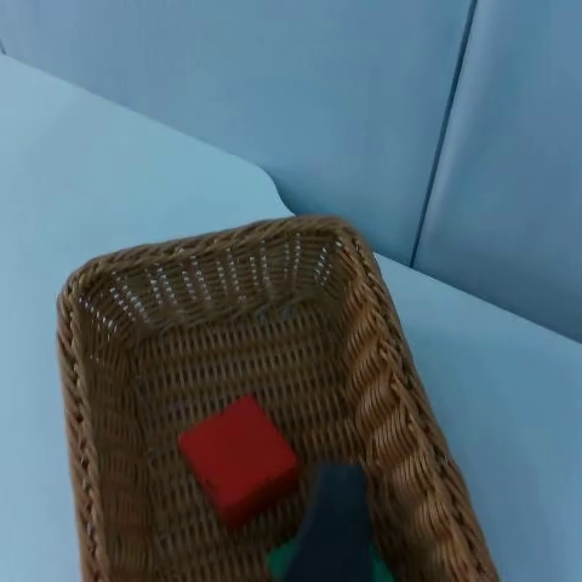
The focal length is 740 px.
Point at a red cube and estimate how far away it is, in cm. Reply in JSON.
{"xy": [244, 463], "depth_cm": 39.3}
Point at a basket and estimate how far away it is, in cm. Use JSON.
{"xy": [274, 309], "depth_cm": 49.7}
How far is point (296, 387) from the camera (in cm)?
47.2
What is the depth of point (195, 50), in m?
0.51
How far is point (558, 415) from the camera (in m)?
0.47
